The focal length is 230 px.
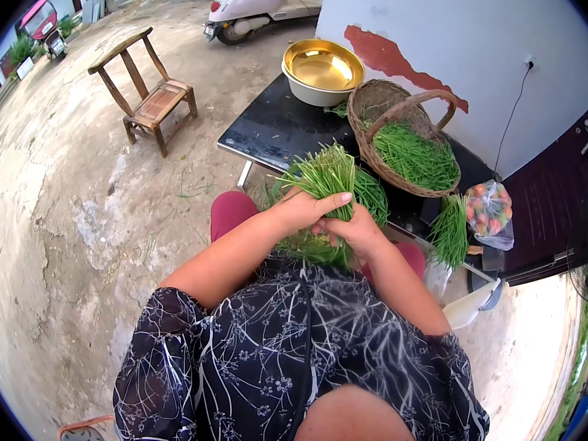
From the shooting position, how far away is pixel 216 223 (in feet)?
1.921

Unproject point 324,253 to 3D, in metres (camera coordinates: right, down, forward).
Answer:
(0.056, 0.062, 0.419)

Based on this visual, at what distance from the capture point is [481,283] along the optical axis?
0.992 meters

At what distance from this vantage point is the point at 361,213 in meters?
0.353

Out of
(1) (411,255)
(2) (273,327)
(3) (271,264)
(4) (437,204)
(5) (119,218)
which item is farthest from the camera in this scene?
(5) (119,218)

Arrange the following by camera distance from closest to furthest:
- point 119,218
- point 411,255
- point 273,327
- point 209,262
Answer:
point 273,327, point 209,262, point 411,255, point 119,218

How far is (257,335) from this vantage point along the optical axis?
0.673 feet

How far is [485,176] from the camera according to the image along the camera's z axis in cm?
98.4

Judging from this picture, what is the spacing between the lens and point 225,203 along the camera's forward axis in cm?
59.8

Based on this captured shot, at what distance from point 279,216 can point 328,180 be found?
8.7 centimetres

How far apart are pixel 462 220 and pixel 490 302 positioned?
3.165 ft

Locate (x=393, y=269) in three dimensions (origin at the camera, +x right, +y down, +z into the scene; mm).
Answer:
(157, 78, 326)

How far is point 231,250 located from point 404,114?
801 millimetres

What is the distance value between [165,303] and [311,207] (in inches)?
9.54

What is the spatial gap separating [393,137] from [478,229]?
46.3 centimetres

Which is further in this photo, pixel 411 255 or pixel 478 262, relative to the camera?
pixel 478 262

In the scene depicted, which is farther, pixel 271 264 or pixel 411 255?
pixel 411 255

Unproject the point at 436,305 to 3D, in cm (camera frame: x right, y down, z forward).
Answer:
(23.3, 14.0, 29.8)

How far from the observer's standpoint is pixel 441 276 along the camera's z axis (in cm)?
88.5

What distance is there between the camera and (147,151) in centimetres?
112.0

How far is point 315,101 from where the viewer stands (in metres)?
0.796

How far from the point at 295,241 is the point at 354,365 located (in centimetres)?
82.5
